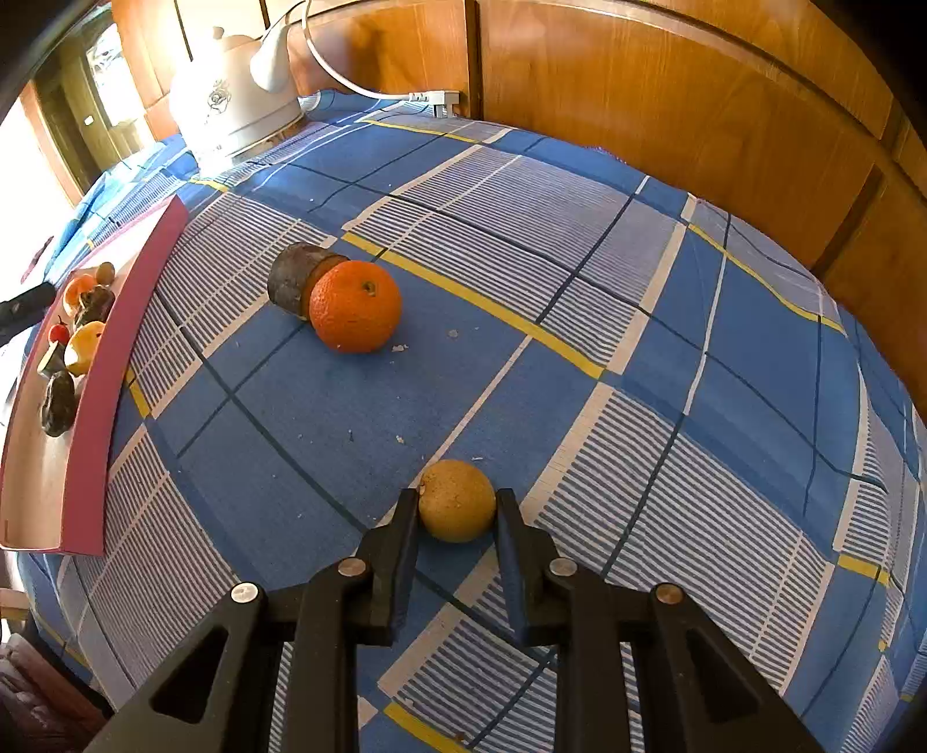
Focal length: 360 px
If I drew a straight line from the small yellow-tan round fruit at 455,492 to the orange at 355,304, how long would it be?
approximately 0.079 m

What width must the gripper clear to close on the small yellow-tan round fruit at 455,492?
approximately 0.023 m

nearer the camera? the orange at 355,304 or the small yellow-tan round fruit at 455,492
the small yellow-tan round fruit

